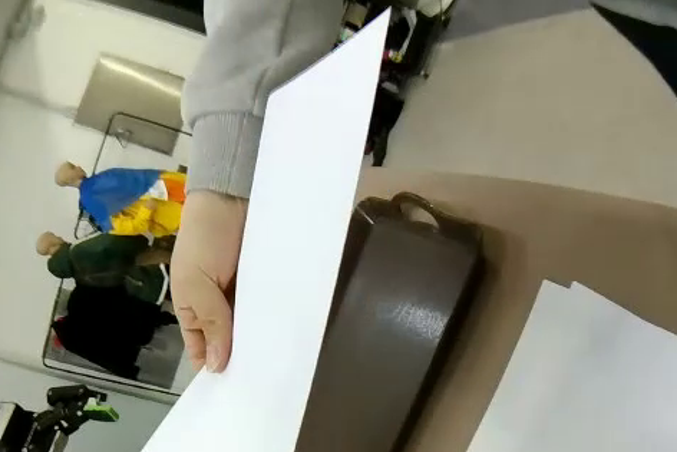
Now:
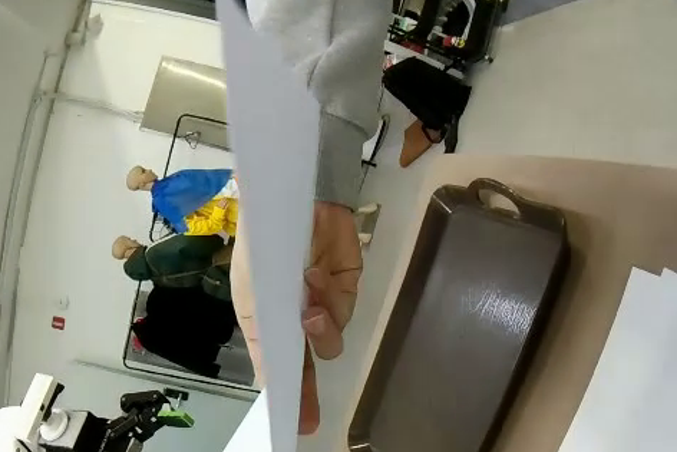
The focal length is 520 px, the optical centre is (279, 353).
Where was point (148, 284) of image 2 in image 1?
[70, 282]
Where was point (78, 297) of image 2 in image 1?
[0, 293]
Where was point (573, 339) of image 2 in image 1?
[483, 345]
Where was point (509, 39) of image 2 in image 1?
[447, 57]
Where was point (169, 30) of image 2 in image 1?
[110, 27]
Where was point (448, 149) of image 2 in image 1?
[376, 162]
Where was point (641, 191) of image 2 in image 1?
[556, 210]
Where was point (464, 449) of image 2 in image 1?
[378, 448]
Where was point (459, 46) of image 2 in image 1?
[396, 61]
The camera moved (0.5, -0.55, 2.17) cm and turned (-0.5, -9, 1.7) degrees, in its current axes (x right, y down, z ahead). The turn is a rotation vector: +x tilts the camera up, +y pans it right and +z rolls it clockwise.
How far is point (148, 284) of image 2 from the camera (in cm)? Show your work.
Same point in image 1: (70, 282)
Lens distortion: too large to triangulate
Depth by eye ≈ 404.9 cm
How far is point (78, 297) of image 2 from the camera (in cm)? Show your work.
Same point in image 1: (0, 293)
Lens distortion: too large to triangulate
Depth by eye ≈ 409.4 cm
